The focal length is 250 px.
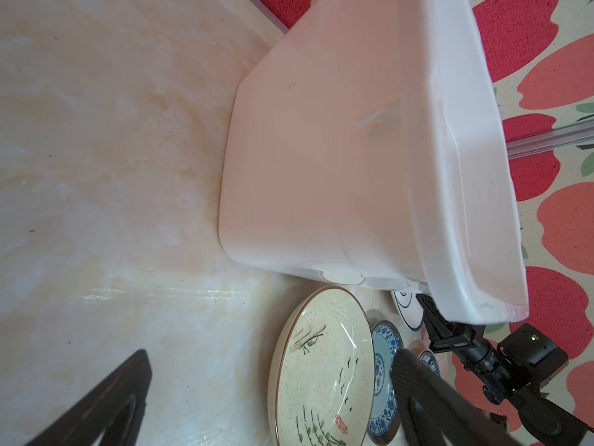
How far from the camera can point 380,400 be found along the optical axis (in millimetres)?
393

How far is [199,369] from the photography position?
0.191 m

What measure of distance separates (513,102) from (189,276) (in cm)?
70.2

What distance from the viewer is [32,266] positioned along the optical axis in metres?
0.125

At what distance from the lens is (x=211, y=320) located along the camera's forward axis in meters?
0.203

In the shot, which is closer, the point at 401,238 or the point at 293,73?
the point at 401,238

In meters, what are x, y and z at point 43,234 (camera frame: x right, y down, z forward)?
(-0.147, 0.006, 0.130)

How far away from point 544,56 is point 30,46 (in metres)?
0.670

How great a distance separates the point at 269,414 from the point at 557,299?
722 millimetres

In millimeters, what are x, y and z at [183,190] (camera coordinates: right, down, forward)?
(-94, -26, 198)

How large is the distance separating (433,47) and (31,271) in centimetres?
21.4

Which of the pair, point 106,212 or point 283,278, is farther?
point 283,278

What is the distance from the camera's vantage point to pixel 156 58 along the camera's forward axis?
192 mm

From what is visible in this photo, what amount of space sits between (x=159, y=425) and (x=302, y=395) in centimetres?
14.7

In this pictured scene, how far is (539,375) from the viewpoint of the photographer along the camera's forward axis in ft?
1.395

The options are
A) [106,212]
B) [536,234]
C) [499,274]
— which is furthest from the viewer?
[536,234]

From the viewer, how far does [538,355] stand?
42.8 centimetres

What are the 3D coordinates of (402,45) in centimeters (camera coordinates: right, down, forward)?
(3.9, -6.3, 9.8)

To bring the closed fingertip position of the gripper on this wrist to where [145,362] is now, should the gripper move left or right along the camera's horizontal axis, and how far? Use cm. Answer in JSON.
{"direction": "left", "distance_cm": 4.6}

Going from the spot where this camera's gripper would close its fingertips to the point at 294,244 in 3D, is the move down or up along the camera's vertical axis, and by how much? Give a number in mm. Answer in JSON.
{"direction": "up", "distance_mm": 37}

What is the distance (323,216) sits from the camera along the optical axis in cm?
13.0

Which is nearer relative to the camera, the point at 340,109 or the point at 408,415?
the point at 408,415

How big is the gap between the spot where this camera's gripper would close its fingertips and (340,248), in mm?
58

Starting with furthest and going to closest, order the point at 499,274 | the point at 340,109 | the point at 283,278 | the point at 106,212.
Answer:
the point at 499,274 → the point at 283,278 → the point at 106,212 → the point at 340,109

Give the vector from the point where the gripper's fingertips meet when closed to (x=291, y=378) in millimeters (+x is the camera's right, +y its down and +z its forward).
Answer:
(3, 99, 161)

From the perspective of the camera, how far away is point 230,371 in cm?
21.2

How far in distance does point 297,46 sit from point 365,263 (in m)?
0.154
